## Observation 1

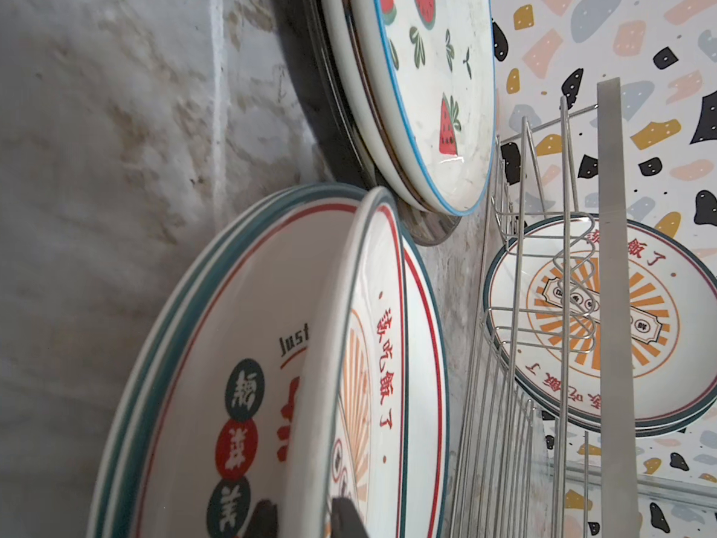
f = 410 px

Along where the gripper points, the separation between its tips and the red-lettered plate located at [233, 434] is 0.033 metres.
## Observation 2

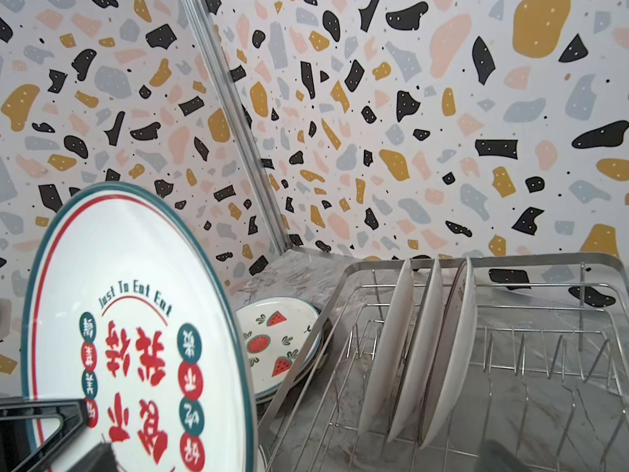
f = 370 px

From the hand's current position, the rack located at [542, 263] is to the right.
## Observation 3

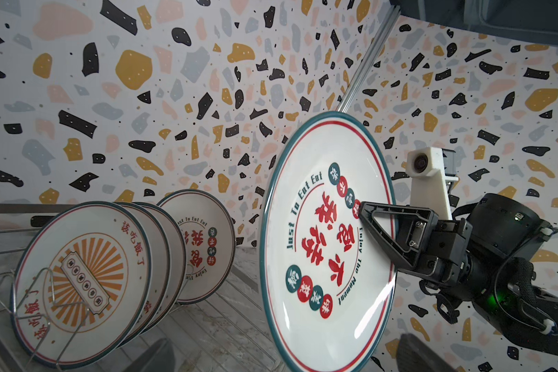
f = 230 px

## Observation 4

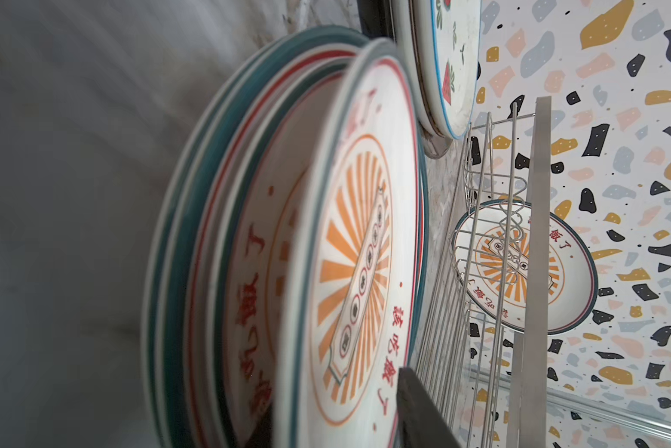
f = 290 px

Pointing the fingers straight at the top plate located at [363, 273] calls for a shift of 0.007 metres to the right and 0.006 metres up.
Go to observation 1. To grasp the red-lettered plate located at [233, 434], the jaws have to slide left.
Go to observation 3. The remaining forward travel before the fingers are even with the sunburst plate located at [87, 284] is 0.160 metres.
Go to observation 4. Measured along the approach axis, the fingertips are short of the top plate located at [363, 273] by 0.052 metres.
